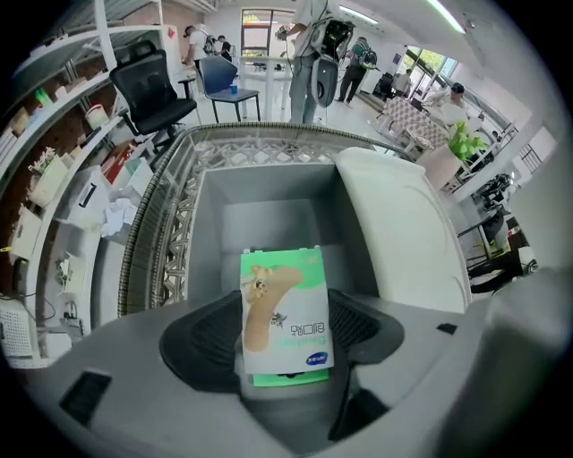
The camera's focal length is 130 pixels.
[request] Report the depth difference of pixel (325, 150) with respect to pixel (264, 160). Roughly is fine. Tell me briefly.
[reply] by 34 millimetres
[request] How much distance separates the camera from pixel (233, 110)? Roughly is fine. Answer in a sentence.
[reply] That's 1480 millimetres.
[request] Is pixel (189, 211) nearer to the camera than pixel (246, 134), or the other way round? Tell me briefly.
[reply] Closer: pixel (189, 211)
